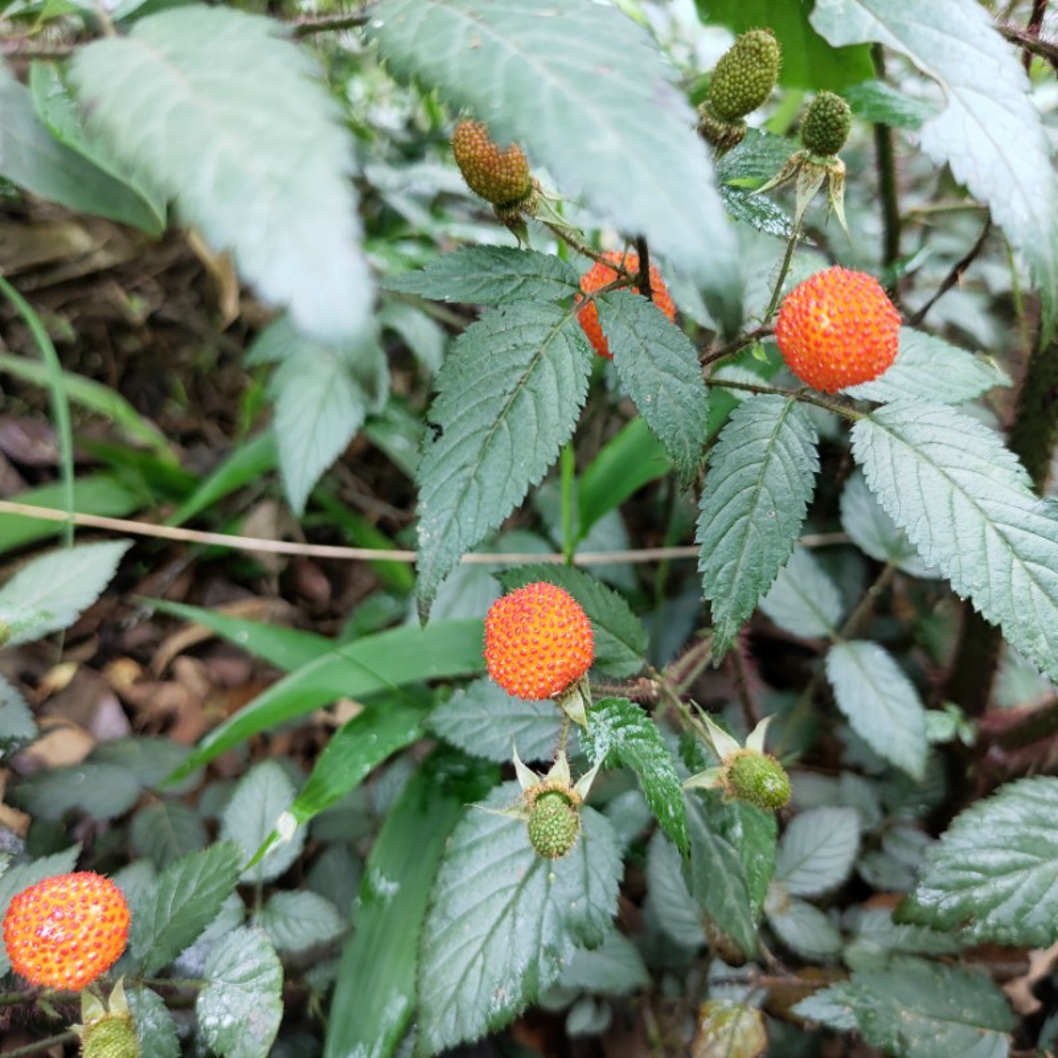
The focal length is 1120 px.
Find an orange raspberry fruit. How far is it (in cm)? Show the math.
Position in the image: (837, 329)
Edge pixels: (779, 349), (895, 310)
Span in pixels = √((895 − 779)² + (349 − 310)²) = 122 px
Physical span ≈ 1.9 cm
Distance = focal length × physical span ÷ span in pixels = 1120 × 1.9 ÷ 122 = 17.4 cm
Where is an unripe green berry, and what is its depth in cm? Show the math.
Position in the image: (745, 74)
Edge pixels: (720, 118), (770, 31)
Span in pixels = √((770 − 720)² + (118 − 31)²) = 100 px
Physical span ≈ 1.5 cm
Distance = focal length × physical span ÷ span in pixels = 1120 × 1.5 ÷ 100 = 16.8 cm
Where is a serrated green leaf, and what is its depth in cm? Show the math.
Position in the image: (497, 429)
Edge pixels: (423, 614), (550, 307)
Span in pixels = √((550 − 423)² + (614 − 307)²) = 332 px
Physical span ≈ 5.3 cm
Distance = focal length × physical span ÷ span in pixels = 1120 × 5.3 ÷ 332 = 17.9 cm
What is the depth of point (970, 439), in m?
0.179
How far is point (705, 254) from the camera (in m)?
0.127
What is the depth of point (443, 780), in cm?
25.8
